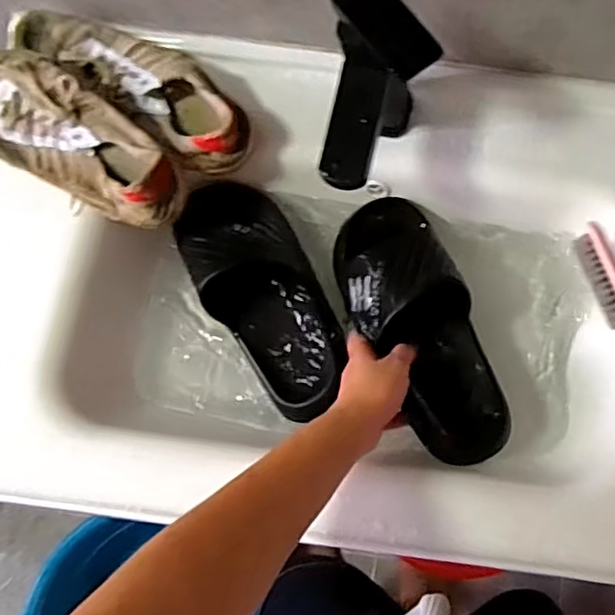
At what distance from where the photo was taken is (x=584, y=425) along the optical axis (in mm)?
551

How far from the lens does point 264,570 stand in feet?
1.350

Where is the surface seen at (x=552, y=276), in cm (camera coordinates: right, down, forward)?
(27.5, -3.5, 64.4)

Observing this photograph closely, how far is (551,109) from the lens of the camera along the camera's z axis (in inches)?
22.75

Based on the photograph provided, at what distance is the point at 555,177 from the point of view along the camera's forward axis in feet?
1.925

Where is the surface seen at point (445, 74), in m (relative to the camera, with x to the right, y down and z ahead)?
(0.144, -0.237, 0.609)

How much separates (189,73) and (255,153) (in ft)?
0.311

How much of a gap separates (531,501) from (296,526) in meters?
0.217

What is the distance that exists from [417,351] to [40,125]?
41.9cm

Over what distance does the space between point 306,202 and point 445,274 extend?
0.655 ft

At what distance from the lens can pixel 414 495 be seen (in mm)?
533

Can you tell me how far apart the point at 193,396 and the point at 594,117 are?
49.6 cm

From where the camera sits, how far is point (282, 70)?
2.182 ft

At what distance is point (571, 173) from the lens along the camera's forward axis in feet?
1.905

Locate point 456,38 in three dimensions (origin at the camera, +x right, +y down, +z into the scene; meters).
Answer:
(0.148, -0.262, 0.581)

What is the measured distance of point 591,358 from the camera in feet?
1.893

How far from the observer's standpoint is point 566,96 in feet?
1.878
